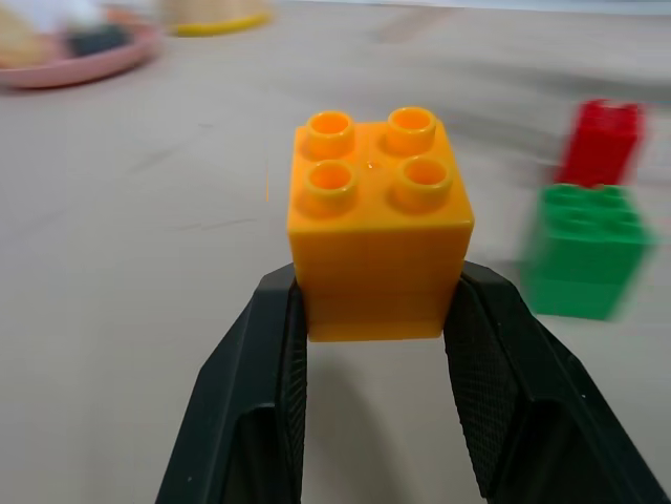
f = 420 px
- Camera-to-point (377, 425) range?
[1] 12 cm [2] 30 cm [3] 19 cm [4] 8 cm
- [1]
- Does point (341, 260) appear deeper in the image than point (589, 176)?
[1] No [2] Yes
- [1]
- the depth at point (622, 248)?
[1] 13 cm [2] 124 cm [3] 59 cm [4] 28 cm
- [1]
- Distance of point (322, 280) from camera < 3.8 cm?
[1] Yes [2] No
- [2]
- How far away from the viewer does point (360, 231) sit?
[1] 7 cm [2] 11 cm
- [1]
